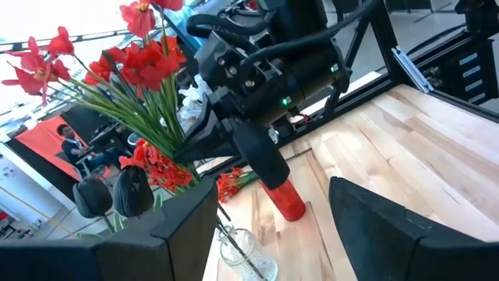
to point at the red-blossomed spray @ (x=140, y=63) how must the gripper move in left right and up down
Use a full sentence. Before approaching the red-blossomed spray @ (x=140, y=63), the arm must first move 110 mm to the left and 45 mm up.
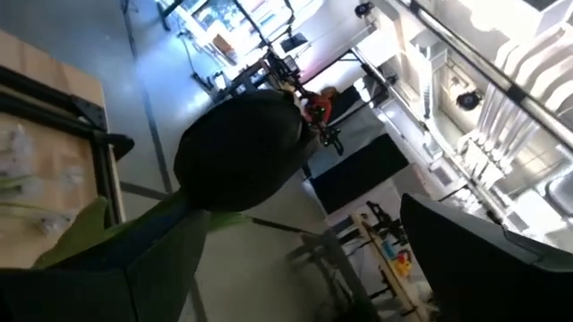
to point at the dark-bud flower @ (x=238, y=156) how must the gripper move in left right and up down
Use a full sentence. Before approaching the dark-bud flower @ (x=238, y=156), the arm must first move 25 mm to the left and 25 mm up.
